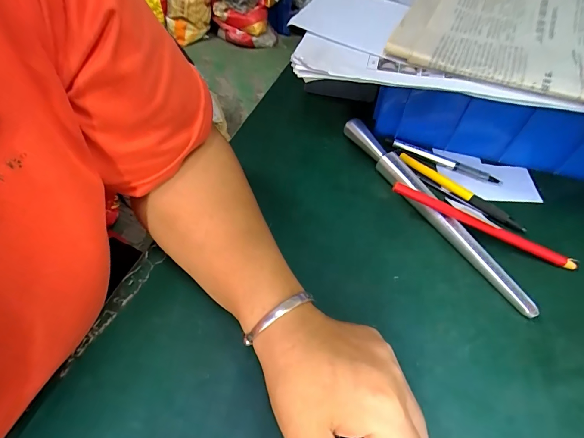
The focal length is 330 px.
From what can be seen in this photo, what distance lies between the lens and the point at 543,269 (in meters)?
0.282

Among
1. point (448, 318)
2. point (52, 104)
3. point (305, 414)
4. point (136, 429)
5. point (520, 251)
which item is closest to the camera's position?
point (52, 104)

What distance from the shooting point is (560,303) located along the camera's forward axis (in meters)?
0.265

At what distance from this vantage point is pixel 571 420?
21.8 cm

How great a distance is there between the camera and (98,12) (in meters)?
0.140

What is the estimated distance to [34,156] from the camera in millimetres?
151

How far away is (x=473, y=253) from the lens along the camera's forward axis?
274 millimetres

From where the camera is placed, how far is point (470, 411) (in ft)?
0.726

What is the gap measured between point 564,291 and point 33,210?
0.378 m

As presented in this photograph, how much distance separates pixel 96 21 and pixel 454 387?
29.8 centimetres

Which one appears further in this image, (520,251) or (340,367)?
(520,251)

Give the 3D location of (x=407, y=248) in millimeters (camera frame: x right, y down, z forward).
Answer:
(101, 26, 286)

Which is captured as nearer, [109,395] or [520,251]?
[109,395]

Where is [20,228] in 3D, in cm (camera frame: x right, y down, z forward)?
(-13.1, 0.5, 15.6)

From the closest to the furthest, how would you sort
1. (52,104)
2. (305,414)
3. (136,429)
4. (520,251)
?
(52,104) < (305,414) < (136,429) < (520,251)

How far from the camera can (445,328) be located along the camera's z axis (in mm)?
248

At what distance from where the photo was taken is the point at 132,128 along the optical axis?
18.0 cm

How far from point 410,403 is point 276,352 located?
81 mm

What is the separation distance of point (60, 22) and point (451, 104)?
0.293 m

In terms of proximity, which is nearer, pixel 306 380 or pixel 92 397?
pixel 306 380

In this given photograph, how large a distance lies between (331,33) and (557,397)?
0.337 metres

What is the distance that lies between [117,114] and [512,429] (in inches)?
12.22

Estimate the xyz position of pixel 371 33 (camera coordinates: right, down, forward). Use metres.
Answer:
(0.070, -0.162, 0.285)
